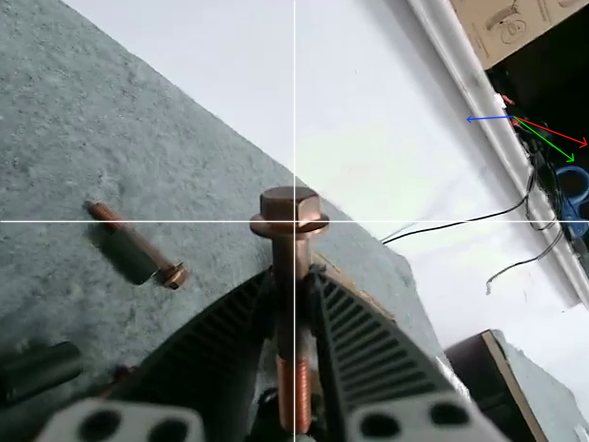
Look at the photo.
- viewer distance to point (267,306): 0.124 m.
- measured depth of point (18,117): 0.265 m.
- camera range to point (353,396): 0.083 m.
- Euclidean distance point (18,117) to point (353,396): 0.275 m.
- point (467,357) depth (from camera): 1.171 m.
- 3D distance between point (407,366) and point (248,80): 0.444 m.
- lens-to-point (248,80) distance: 0.485 m.
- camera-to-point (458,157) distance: 0.695 m.
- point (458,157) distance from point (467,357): 0.704 m.
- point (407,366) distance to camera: 0.091 m.
